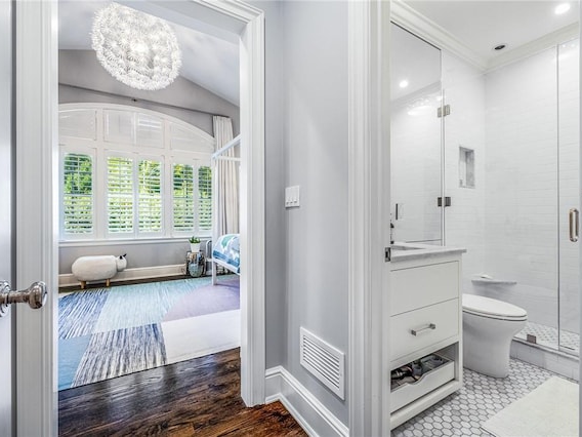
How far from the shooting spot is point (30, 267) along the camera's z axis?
42.3 inches

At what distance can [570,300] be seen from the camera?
7.47 feet

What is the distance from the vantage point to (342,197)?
122 centimetres

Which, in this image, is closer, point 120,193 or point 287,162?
point 287,162

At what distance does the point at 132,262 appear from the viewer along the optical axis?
16.0ft

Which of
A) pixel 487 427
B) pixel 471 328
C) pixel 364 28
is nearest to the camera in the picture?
pixel 364 28

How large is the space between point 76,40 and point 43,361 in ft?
17.2

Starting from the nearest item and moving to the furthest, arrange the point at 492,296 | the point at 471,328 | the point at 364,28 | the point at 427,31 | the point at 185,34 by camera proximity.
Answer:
the point at 364,28, the point at 471,328, the point at 427,31, the point at 492,296, the point at 185,34

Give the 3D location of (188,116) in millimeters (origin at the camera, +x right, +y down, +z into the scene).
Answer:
(-1964, -1953, 5383)

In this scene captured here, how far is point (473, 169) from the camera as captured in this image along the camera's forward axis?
2.90 metres

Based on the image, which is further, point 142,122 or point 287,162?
point 142,122

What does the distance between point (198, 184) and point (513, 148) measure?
494 centimetres

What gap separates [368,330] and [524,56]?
3.15 metres

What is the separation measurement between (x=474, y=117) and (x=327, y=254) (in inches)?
105

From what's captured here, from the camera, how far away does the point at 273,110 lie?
64.6 inches

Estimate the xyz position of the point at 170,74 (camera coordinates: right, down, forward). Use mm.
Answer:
(-1394, -1673, 3273)

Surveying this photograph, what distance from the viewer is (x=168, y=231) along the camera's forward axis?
5.23 meters

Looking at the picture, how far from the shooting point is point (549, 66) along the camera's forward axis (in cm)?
245

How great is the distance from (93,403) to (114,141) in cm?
440

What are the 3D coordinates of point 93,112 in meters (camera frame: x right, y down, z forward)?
(-3.25, -1.75, 4.68)

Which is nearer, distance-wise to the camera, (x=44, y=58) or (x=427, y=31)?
(x=44, y=58)

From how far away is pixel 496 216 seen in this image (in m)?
2.86

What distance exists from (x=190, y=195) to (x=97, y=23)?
121 inches
